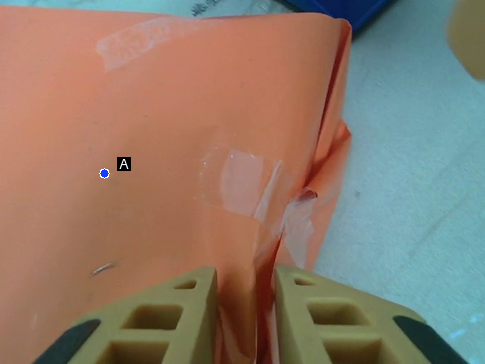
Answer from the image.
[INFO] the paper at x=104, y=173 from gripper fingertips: 6 centimeters
